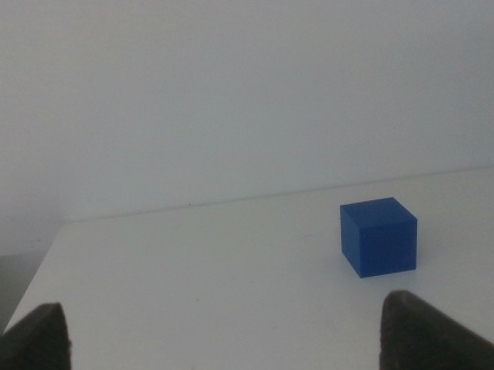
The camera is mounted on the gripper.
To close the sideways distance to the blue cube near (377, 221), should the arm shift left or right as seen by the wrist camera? right
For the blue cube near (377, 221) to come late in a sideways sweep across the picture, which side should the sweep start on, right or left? left
